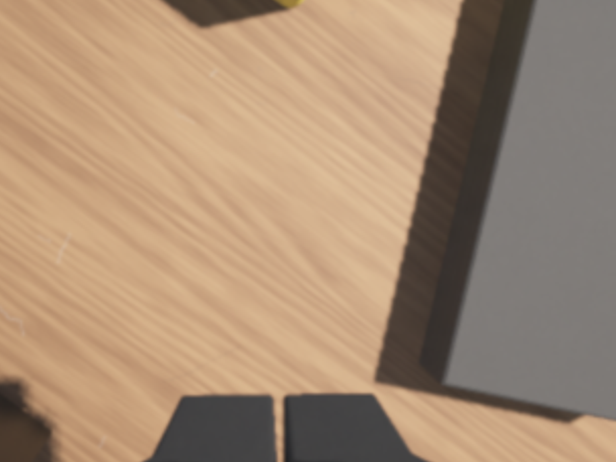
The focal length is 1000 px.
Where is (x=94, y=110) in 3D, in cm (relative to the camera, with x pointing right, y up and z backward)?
(-4.5, 2.5, -20.9)

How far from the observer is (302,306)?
0.215m

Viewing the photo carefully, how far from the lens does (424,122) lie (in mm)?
215

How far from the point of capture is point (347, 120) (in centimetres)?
21.4

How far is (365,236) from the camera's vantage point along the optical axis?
215 millimetres

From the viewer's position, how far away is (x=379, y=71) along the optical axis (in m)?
0.214

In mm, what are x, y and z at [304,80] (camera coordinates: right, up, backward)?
(-1, 32, -213)

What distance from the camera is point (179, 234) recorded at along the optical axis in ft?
0.696

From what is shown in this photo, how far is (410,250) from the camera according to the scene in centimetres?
21.6

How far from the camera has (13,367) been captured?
21.0 cm

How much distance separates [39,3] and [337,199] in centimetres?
7.4

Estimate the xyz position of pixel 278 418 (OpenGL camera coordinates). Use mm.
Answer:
(-6, -41, -216)

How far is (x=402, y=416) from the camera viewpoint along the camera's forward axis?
0.218m
